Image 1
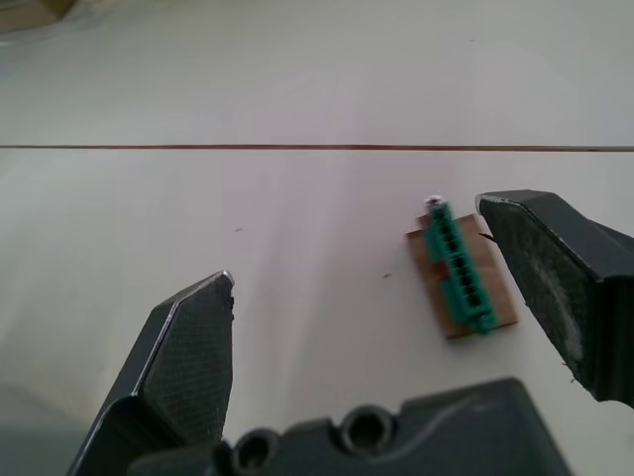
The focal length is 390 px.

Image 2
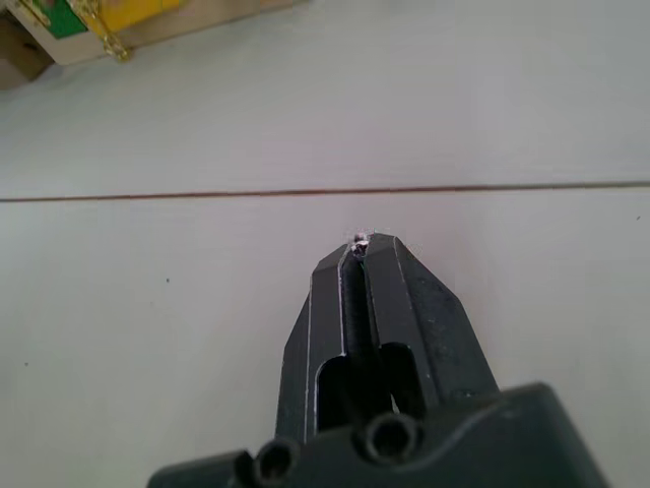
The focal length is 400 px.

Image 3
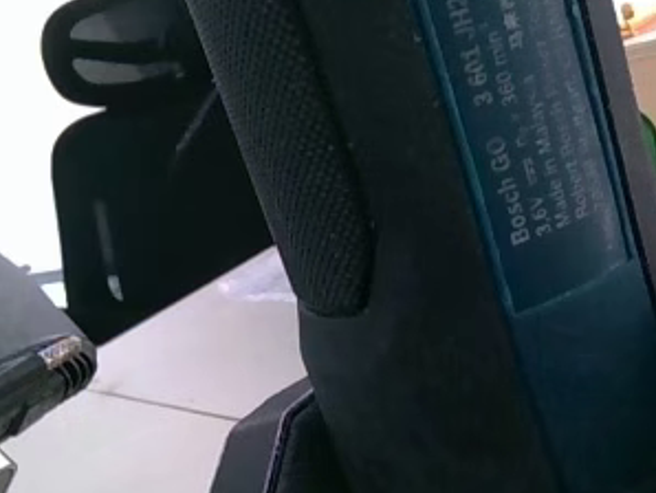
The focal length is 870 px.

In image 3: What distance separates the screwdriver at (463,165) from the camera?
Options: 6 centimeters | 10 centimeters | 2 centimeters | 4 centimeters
6 centimeters
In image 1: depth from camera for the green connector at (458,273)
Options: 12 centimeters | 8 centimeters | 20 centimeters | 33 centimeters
12 centimeters
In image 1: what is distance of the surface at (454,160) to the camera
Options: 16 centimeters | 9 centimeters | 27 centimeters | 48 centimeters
16 centimeters
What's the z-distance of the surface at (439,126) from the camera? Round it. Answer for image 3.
6 centimeters
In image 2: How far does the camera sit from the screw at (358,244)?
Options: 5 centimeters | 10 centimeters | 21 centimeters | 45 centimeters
10 centimeters
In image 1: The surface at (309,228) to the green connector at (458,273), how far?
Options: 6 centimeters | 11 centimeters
6 centimeters
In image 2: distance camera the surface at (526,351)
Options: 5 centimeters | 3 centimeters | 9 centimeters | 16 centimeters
9 centimeters
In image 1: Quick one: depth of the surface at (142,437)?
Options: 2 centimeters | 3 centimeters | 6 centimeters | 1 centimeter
6 centimeters
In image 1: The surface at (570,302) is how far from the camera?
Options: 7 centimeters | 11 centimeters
7 centimeters
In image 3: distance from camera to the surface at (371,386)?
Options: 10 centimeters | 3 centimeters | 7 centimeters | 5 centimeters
7 centimeters
